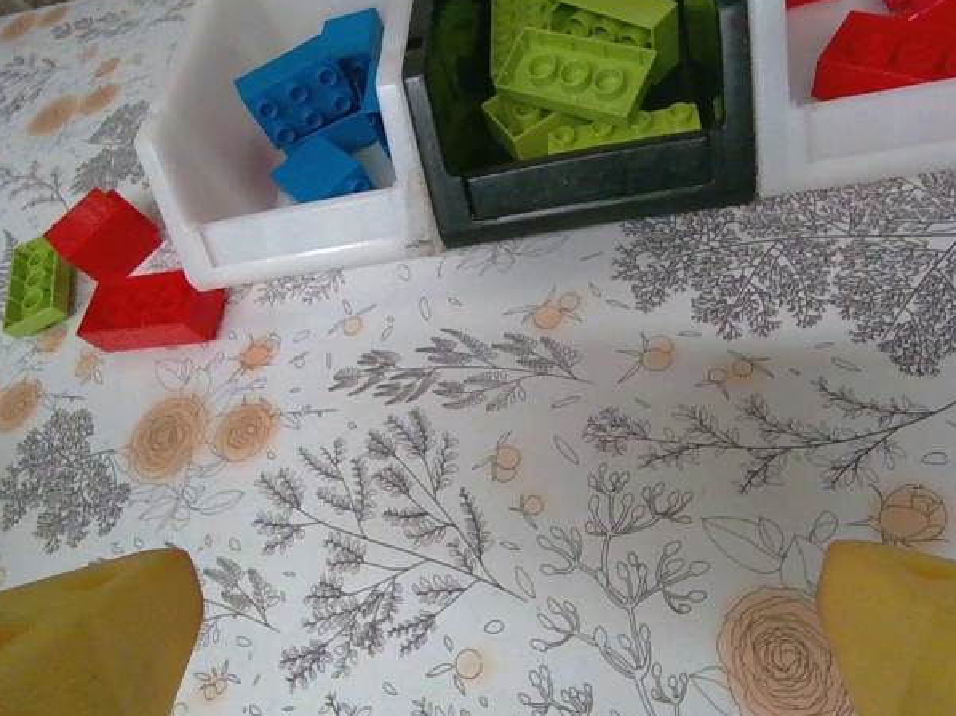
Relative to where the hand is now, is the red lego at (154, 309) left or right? left
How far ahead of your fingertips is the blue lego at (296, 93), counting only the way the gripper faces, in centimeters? 25.8 centimeters
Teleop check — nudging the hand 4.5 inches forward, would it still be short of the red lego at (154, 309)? yes
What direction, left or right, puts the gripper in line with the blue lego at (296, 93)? left
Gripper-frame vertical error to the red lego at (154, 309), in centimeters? 3.9 centimeters down
